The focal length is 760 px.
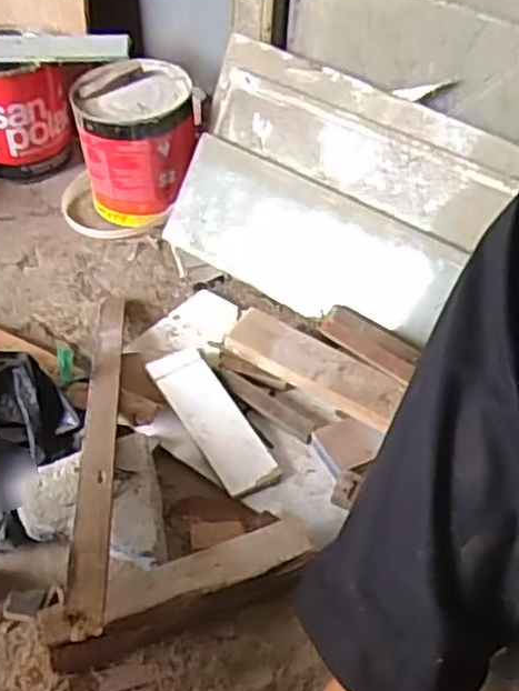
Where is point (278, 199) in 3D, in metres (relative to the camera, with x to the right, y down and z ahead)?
(0.022, -0.172, 0.919)

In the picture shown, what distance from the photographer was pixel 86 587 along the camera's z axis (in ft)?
1.755

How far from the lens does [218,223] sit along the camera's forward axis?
0.939m

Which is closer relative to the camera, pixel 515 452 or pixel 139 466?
pixel 515 452

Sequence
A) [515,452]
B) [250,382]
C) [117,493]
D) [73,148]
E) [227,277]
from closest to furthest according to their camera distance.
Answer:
[515,452] < [117,493] < [250,382] < [227,277] < [73,148]

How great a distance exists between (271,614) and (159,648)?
102 mm

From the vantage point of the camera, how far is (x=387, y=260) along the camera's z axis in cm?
87.0

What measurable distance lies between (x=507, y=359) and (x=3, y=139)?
799 millimetres

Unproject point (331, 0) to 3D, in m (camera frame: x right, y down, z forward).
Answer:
(0.080, -0.383, 0.886)

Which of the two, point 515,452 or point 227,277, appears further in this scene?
point 227,277

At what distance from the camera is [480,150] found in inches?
32.68

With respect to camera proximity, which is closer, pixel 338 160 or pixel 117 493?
pixel 117 493

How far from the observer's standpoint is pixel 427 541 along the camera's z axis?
459 millimetres

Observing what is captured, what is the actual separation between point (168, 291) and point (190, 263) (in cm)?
4.4

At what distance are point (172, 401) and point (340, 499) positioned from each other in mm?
203

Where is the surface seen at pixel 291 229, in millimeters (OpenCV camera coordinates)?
(38, -136, 909)

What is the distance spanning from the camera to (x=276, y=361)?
0.794m

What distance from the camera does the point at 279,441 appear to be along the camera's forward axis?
78.2 cm

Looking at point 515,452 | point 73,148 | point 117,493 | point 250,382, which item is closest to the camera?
point 515,452

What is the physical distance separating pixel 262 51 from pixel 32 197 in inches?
14.80

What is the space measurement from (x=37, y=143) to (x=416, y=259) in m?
0.546

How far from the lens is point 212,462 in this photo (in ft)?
2.464

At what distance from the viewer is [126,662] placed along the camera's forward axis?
0.609 m
